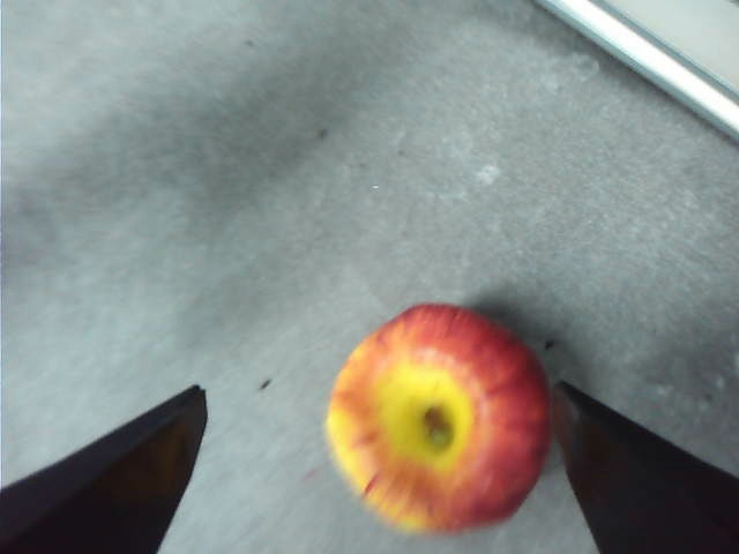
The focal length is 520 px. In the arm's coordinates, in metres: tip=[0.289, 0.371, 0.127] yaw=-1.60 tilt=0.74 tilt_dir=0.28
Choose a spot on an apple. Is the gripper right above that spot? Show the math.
Apple: pixel (437, 420)
Where the gripper would land: (411, 411)
Error right in the image ≈ 0.007 m
Error up in the image ≈ -0.003 m
Image right, in the arm's axes = (cos(yaw), sin(yaw)) = (cos(-1.60), sin(-1.60)) = (-0.029, -1.000)
Image up, in the arm's axes = (-sin(yaw), cos(yaw)) = (1.000, -0.029)
Move = error right × image right + error up × image up = 0.007 × (-0.029, -1.000) + (-0.003) × (1.000, -0.029) = (-0.003, -0.007) m
Goal = tip + move = (0.289, 0.371) + (-0.003, -0.007) = (0.286, 0.364) m
Length of the move = √((-0.003)² + (-0.007)²) = 0.008 m
Lined up (within 0.02 m)? 0.008 < 0.02, so yes
